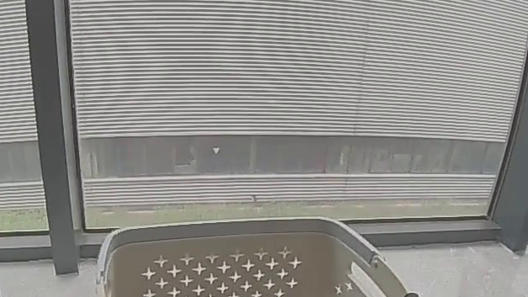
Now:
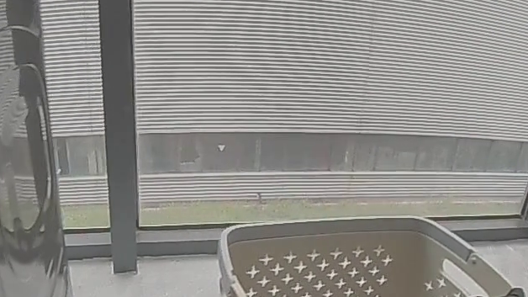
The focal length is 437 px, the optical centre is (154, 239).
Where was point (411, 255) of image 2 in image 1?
[320, 257]
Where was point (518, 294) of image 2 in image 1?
out of view
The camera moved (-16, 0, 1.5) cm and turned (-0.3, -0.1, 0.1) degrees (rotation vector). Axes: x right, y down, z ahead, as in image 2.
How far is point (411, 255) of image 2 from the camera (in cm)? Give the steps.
In image 1: (320, 257)
Lens distortion: too large to triangulate
Depth ≈ 67.1 cm
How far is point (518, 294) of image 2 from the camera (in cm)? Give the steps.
In image 1: out of view, so can't triangulate
Depth ≈ 45.8 cm
